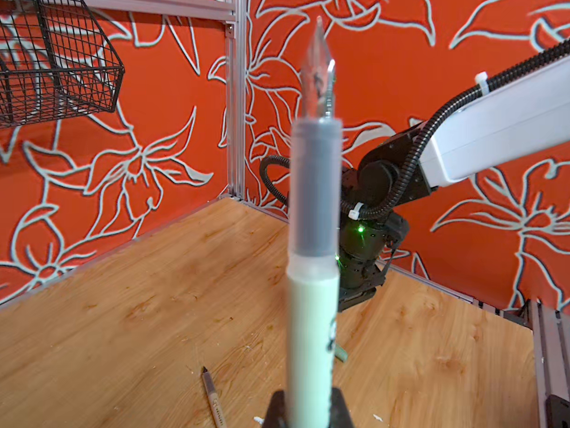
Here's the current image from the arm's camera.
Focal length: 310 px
The tan pen @ <220, 418> appears at a camera distance of 35.6 cm.
The actual distance between the light green pen @ <313, 307> and the tan pen @ <220, 418> is close to 36.4 cm.
The photo places the point at <553, 282> at a depth of 54.5 cm.
